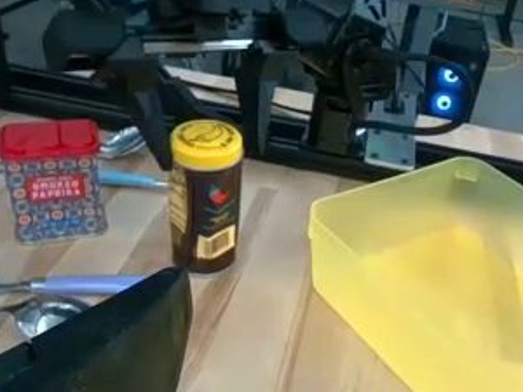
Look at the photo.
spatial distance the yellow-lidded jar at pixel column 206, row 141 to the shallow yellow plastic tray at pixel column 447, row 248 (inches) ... 9.3
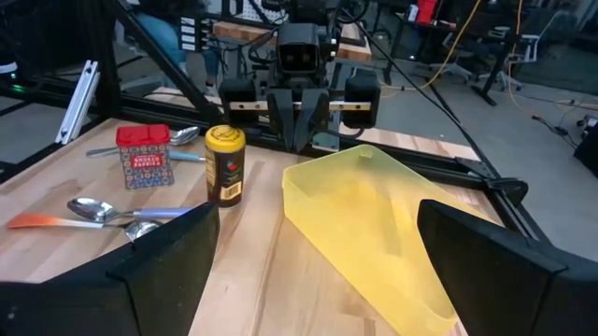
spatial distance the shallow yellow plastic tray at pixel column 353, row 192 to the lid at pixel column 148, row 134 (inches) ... 12.5
